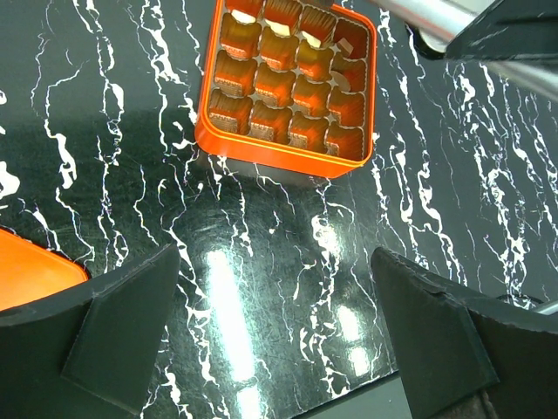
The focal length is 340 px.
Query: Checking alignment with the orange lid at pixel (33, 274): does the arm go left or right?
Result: left
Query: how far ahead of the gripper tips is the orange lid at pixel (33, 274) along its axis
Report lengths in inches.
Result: 2.5
